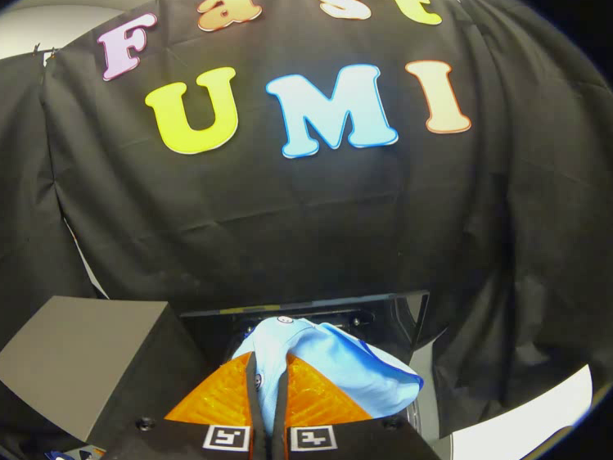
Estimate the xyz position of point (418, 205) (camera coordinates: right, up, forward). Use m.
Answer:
(0.376, 0.099, 0.841)

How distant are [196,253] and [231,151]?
1.407 feet

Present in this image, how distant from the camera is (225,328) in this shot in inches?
14.51

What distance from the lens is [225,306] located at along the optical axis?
0.984 m

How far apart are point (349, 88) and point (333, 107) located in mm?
90

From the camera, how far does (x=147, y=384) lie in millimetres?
273

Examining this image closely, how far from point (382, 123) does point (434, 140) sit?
0.613 feet

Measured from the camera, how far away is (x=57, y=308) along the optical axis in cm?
38.1

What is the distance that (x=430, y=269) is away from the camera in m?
0.940

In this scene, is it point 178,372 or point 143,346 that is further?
point 178,372

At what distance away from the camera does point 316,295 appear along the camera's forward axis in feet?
3.188

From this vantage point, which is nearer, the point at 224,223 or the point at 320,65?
the point at 320,65

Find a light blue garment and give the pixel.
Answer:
(344, 363)

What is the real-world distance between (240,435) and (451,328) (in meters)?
1.360

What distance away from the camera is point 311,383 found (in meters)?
0.095

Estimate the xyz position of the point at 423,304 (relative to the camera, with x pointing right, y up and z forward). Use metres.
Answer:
(0.168, -0.115, 0.339)

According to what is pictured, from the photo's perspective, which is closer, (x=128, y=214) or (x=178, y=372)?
(x=178, y=372)

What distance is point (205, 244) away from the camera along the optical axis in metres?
0.890

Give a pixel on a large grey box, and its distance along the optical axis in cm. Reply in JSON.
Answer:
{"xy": [86, 355], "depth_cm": 25.9}

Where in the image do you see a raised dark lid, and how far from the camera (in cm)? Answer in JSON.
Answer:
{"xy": [315, 310], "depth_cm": 34.7}
